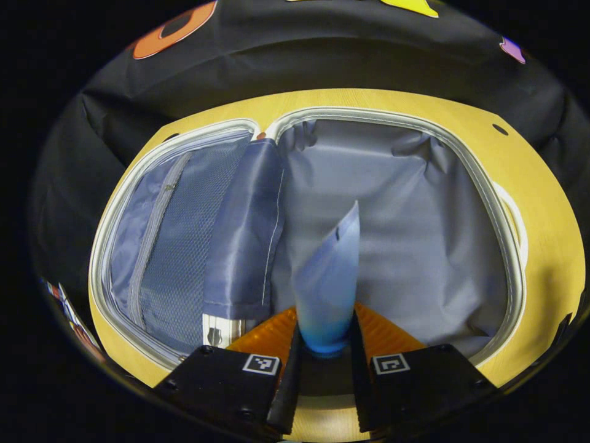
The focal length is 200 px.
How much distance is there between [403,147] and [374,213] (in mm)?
105

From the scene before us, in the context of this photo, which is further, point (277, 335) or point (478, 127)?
point (478, 127)

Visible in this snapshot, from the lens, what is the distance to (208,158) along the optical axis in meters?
0.19

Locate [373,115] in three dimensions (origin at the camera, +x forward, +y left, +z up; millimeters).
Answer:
(169, -79, 131)

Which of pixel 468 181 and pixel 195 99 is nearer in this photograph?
pixel 468 181

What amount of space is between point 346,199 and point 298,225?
5.8 centimetres

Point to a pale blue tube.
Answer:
[332, 271]

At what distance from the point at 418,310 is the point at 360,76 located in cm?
50.6

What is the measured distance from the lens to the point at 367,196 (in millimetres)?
185

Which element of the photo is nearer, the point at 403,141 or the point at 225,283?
the point at 225,283

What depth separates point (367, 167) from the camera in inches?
7.90

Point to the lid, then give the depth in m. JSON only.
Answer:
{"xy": [165, 228], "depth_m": 0.156}

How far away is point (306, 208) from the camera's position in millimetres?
184

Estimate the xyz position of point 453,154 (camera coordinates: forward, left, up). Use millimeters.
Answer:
(142, -160, 83)

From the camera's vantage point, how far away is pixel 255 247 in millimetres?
120

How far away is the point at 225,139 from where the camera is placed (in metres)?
0.20

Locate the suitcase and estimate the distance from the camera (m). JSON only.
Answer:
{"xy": [430, 247], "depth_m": 0.150}

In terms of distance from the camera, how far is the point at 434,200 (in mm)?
170

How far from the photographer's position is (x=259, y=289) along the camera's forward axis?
0.11 meters

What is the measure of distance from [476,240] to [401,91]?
17.90 inches
